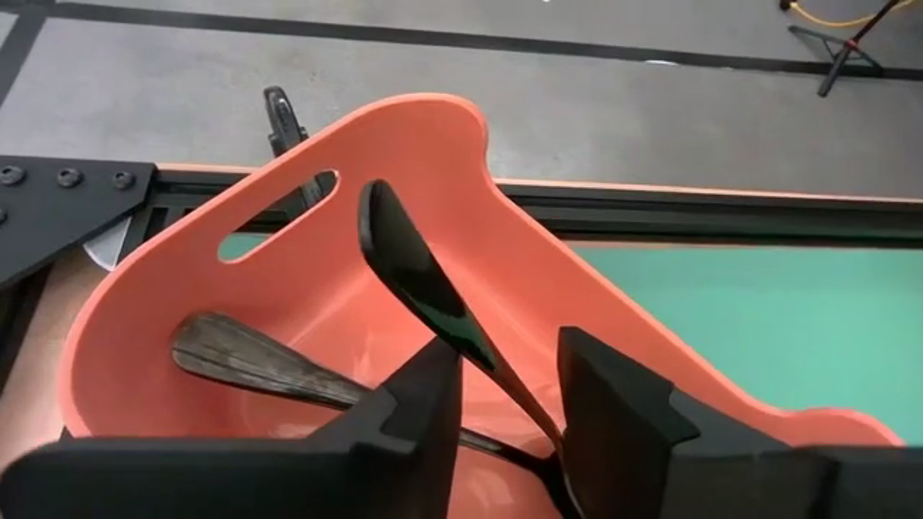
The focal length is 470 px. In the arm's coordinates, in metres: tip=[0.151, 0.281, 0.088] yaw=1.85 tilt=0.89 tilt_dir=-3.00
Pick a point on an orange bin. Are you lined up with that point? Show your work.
Orange bin: pixel (299, 289)
Where the gripper would land, going straight down: (456, 422)
Error right in the picture ≈ -0.065 m
Error up in the picture ≈ 0.043 m
Picture right, in the arm's axes = (cos(yaw), sin(yaw)) = (cos(1.85), sin(1.85)) = (-0.276, 0.961)
Picture up, in the arm's axes = (-sin(yaw), cos(yaw)) = (-0.961, -0.276)
Move = error right × picture right + error up × picture up = -0.065 × (-0.276, 0.961) + 0.043 × (-0.961, -0.276) = (-0.023, -0.074) m
New position = tip + move = (0.151, 0.281) + (-0.023, -0.074) = (0.128, 0.207) m
Distance to move = √((-0.023)² + (-0.074)²) = 0.077 m
Lined up (within 0.02 m)? 0.077 ≥ 0.02, so no
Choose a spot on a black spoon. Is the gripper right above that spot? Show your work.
Black spoon: pixel (225, 352)
Where the gripper would land, going straight down: (456, 422)
Error right in the picture ≈ -0.081 m
Error up in the picture ≈ 0.013 m
Picture right, in the arm's axes = (cos(yaw), sin(yaw)) = (cos(1.85), sin(1.85)) = (-0.276, 0.961)
Picture up, in the arm's axes = (-sin(yaw), cos(yaw)) = (-0.961, -0.276)
Move = error right × picture right + error up × picture up = -0.081 × (-0.276, 0.961) + 0.013 × (-0.961, -0.276) = (0.010, -0.081) m
New position = tip + move = (0.151, 0.281) + (0.010, -0.081) = (0.161, 0.200) m
Distance to move = √(0.010² + (-0.081)²) = 0.082 m
Lined up (within 0.02 m)? 0.082 ≥ 0.02, so no
